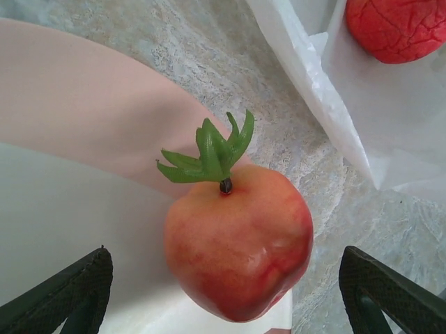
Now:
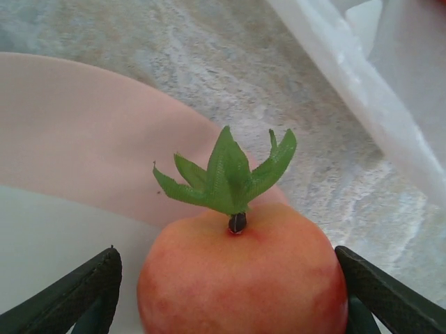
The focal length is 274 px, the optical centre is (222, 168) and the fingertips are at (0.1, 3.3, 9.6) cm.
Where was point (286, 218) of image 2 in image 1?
[257, 172]
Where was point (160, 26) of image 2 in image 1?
[161, 23]
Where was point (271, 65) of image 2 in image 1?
[245, 68]
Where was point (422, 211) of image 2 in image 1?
[343, 186]
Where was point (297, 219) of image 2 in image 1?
[267, 171]
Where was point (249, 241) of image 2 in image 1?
[239, 195]
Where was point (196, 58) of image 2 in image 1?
[189, 54]
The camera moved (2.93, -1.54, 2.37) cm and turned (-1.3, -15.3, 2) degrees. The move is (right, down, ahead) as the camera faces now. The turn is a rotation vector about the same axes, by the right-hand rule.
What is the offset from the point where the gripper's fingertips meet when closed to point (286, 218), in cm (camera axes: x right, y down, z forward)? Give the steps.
Same point in image 1: (257, 172)
Lens distortion: small
With the camera's turn undone = (257, 172) rotated by (1.3, 15.3, -2) degrees = (336, 163)
Parallax in y = 163 - 218 = -55 px
Pixels from centre = 163 - 168 = -5 px
Depth = (focal length · move down - pixels from centre · move ahead) / parallax = (274 · (-1.54) - (-5) · 2.37) / (-55) = (-421.96 - (-11.85)) / (-55) = -410.11 / (-55) = 7.5 cm
Right of the camera = (x - centre x) · depth / focal length = (286 - 222) · 7.5 / 274 = 1.8 cm
Down from the camera = (y - centre y) · depth / focal length = (218 - 168) · 7.5 / 274 = 1.4 cm
Offset = (right, down, depth) - fingertips = (1.8, 1.4, 7.5) - (0.1, 3.3, 9.6) = (1.7, -1.9, -2.1) cm
Is that point where the fingertips would close? no
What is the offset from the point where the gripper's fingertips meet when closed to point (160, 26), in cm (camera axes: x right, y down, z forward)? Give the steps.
Same point in image 1: (161, 23)
Lens distortion: small
With the camera's turn undone = (161, 23) rotated by (1.3, 15.3, -2) degrees = (230, 20)
Parallax in x = 230 - 160 = 70 px
Pixels from centre = 230 - 222 = 8 px
Depth = (focal length · move right - pixels from centre · move ahead) / parallax = (274 · 2.93 - 8 · 2.37) / 70 = (802.82 - 18.96) / 70 = 783.86 / 70 = 11.2 cm
Right of the camera = (x - centre x) · depth / focal length = (160 - 222) · 11.2 / 274 = -2.5 cm
Down from the camera = (y - centre y) · depth / focal length = (26 - 168) · 11.2 / 274 = -5.8 cm
Offset = (right, down, depth) - fingertips = (-2.5, -5.8, 11.2) - (0.1, 3.3, 9.6) = (-2.6, -9.1, 1.6) cm
Is that point where the fingertips would close? no
